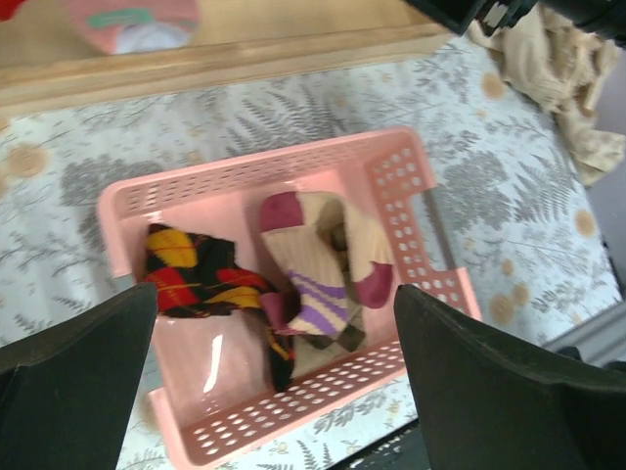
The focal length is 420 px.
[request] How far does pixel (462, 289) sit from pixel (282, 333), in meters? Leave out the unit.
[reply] 0.184
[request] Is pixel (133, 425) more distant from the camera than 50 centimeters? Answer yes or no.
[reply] no
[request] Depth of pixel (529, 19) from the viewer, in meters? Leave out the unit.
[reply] 0.568
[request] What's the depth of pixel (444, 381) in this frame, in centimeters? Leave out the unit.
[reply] 10.8
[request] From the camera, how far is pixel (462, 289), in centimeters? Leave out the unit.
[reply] 40.6
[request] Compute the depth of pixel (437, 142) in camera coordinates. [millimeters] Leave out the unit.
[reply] 539
